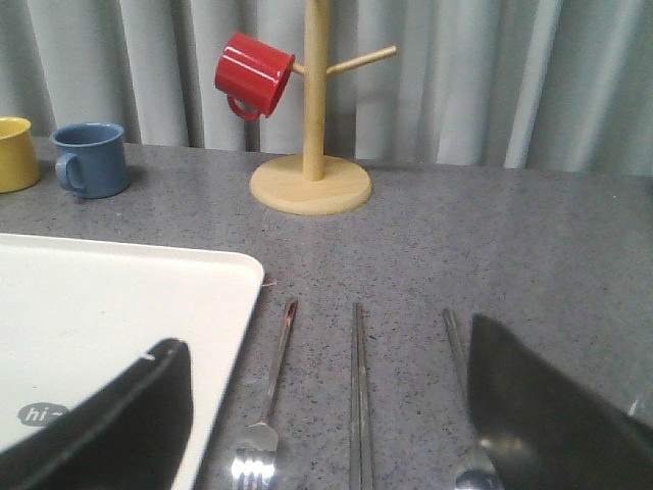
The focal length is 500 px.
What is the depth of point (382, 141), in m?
0.687
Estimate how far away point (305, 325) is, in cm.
40.4
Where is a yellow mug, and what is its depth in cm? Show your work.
Position in the image: (18, 163)
Endpoints: (20, 117), (20, 189)
Size in the image = 189 - 117 = 72 px
Real size ~ 8.8 cm
Distance = focal length * real size / size in the image = 500 * 8.8 / 72 = 61.1 cm
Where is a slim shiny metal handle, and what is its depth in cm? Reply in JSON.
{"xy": [291, 305], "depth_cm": 42.2}
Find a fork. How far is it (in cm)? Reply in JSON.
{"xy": [252, 467], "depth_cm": 29.4}
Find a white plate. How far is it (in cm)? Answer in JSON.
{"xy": [87, 305], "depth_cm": 41.3}
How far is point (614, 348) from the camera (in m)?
0.392
